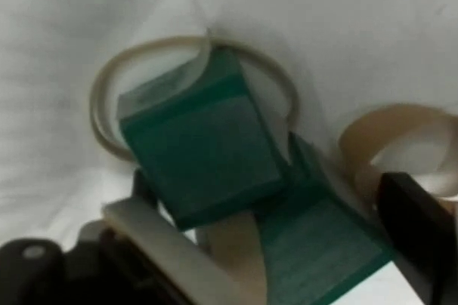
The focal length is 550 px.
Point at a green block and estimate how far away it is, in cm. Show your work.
Position in the image: (205, 138)
Edge pixels: (172, 70), (244, 208)
Size in the image = sqrt((244 - 172)**2 + (208 - 70)**2) = 156 px
True size ~ 4.0 cm
Distance = focal length * true size / size in the image = 550 * 4.0 / 156 = 14.1 cm
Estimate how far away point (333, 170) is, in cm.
15.6
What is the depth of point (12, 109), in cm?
15.3
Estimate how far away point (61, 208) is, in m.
0.171
